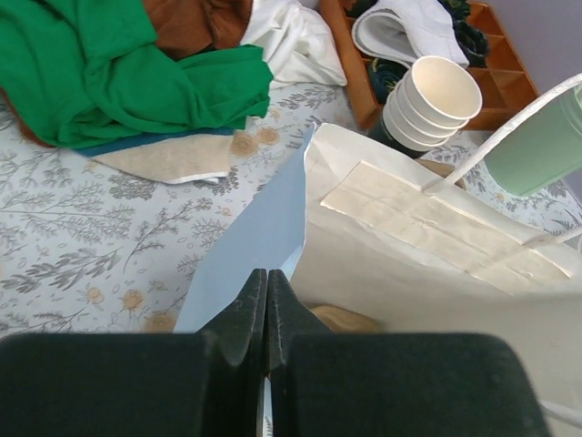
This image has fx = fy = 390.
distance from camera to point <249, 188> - 493 millimeters
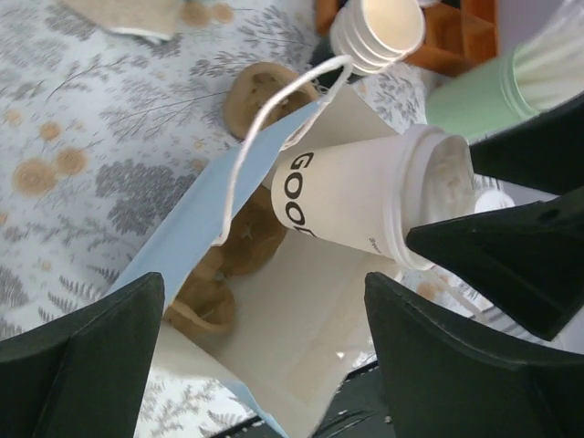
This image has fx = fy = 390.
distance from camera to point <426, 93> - 686 millimeters
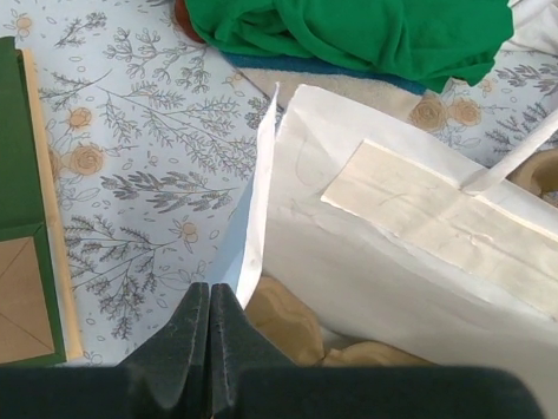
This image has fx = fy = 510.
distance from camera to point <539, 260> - 221 millimeters
